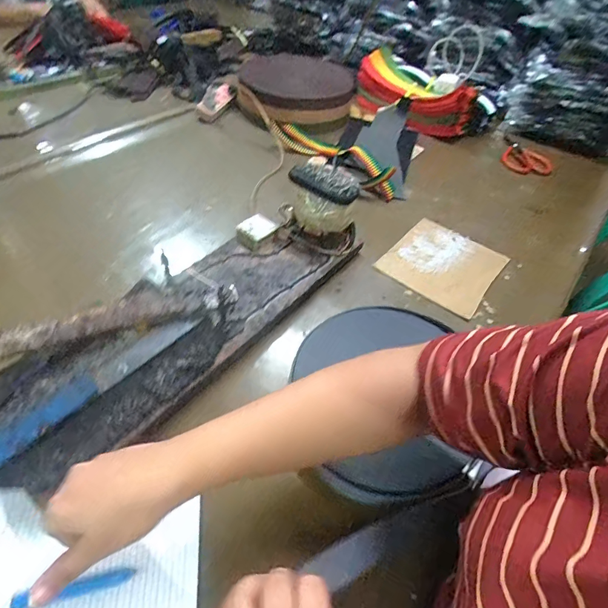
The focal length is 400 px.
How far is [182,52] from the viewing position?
0.963 meters

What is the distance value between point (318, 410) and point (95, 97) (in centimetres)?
92.8

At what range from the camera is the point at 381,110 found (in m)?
0.936

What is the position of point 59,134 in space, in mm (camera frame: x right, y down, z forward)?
(-534, -371, 872)

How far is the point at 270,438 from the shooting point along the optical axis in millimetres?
294

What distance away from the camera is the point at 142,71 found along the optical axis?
1.012 meters

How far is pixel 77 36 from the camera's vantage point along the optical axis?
94.4cm

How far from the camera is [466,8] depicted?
2.757 ft

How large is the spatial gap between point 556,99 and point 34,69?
1.184 m

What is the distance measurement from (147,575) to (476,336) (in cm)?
32.9

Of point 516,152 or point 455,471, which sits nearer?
point 455,471

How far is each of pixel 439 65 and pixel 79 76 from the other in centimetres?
86.9

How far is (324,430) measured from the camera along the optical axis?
29.9 cm

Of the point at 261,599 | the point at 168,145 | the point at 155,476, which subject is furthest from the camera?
the point at 168,145

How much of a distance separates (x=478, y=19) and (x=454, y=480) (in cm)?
98.3

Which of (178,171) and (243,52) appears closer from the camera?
(178,171)

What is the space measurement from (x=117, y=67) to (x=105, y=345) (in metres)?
0.911

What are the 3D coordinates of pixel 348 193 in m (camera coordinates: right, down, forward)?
(0.058, -0.145, 0.525)

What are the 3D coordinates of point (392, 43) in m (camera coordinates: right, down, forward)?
(0.230, -0.676, 1.036)

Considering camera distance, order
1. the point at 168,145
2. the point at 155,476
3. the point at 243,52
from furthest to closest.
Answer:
the point at 243,52
the point at 168,145
the point at 155,476

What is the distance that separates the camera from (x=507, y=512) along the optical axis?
240mm

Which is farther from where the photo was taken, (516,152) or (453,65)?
(453,65)

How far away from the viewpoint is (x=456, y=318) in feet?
1.816
